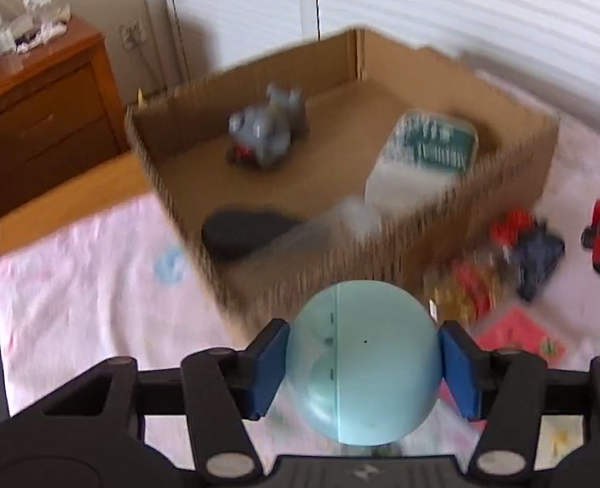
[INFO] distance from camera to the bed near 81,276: 0.336 m
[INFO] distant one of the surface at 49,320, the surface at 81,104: the surface at 81,104
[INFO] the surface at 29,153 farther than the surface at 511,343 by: 0.717 m
